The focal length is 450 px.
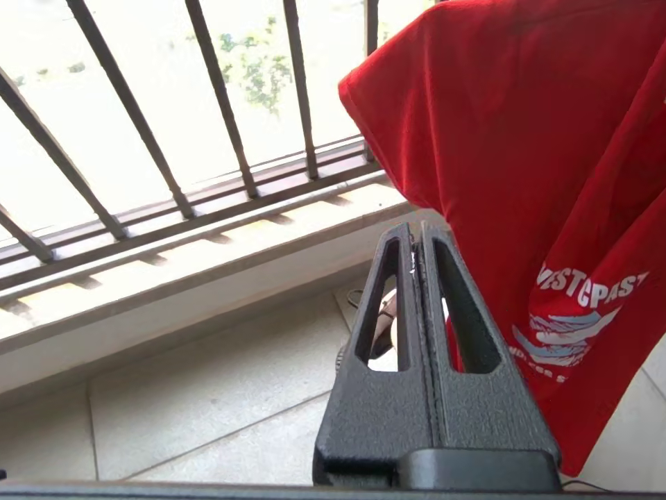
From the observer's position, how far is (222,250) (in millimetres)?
1152

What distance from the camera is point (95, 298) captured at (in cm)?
111.2

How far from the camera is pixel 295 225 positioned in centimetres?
116.4

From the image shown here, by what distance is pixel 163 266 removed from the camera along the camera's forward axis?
1.124m
